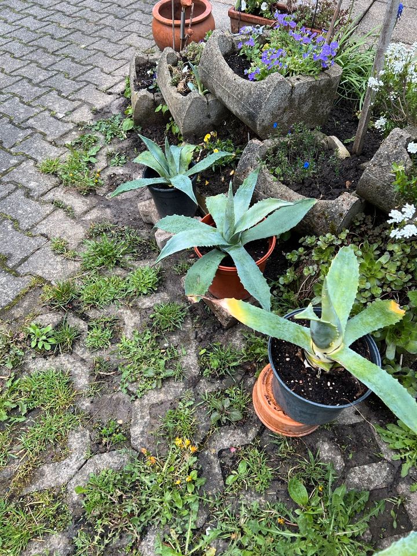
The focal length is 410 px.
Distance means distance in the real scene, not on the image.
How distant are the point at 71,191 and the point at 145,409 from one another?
6.18 ft

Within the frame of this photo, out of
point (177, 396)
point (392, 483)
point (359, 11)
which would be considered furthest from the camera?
point (359, 11)

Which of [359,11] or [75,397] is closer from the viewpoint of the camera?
[75,397]

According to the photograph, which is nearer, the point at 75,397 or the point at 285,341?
the point at 285,341

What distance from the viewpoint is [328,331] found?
4.70ft

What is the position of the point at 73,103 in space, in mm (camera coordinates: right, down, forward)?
(-1289, -1664, 3861)

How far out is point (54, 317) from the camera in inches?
96.7

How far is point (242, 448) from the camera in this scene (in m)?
1.91

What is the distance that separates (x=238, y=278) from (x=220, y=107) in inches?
54.6

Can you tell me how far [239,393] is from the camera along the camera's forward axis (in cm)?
206

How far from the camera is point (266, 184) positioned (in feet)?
7.56

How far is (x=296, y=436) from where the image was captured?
191 cm

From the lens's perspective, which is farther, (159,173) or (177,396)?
(159,173)

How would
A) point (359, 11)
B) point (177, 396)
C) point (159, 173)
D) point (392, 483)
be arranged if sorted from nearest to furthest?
point (392, 483) → point (177, 396) → point (159, 173) → point (359, 11)

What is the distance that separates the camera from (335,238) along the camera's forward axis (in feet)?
6.58

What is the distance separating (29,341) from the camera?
7.78ft

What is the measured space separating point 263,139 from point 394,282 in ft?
3.90

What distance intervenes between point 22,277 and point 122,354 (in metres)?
0.95

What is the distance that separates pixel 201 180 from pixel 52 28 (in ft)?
11.5

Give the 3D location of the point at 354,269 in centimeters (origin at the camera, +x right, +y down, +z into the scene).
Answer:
(56, -3, 157)

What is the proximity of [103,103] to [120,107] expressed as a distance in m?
0.19

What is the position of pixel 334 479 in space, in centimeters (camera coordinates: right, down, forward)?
(56, 89, 179)

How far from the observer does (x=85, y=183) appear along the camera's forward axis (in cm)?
315
